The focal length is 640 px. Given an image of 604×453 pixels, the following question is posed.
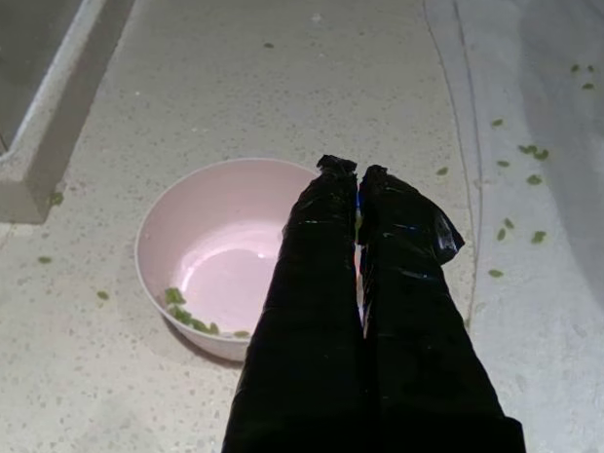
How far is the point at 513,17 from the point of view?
50.1cm

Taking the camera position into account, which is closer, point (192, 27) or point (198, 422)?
point (198, 422)

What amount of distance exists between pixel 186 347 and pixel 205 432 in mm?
51

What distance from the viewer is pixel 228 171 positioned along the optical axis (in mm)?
373

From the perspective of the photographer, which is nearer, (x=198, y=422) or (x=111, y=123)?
(x=198, y=422)

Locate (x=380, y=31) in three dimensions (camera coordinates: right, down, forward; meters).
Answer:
(0.064, -0.157, 0.508)

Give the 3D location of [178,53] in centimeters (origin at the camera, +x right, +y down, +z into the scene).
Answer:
(-9.7, -13.8, 50.0)

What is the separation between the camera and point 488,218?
39.7cm

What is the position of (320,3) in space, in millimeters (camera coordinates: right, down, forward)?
(17, -187, 531)

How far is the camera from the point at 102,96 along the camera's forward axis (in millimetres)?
476

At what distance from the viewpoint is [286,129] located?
45.0cm

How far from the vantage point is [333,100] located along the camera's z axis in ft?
1.53

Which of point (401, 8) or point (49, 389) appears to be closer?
point (49, 389)

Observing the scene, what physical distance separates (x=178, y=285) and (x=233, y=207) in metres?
0.06

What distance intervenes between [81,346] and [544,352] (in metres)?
0.26

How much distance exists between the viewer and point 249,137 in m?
0.45

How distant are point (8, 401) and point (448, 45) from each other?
396mm

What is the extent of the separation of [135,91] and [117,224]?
4.91 inches

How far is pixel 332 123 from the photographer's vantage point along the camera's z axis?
1.485ft

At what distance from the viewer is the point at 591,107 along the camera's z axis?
442 millimetres

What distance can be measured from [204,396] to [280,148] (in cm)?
18.3
